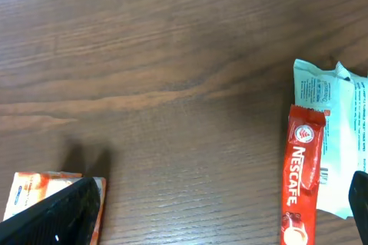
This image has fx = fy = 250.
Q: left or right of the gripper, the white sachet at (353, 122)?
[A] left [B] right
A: B
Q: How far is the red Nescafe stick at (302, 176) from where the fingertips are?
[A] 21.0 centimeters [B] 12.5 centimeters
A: B
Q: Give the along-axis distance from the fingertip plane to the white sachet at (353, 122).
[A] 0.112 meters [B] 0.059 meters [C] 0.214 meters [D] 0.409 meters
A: A
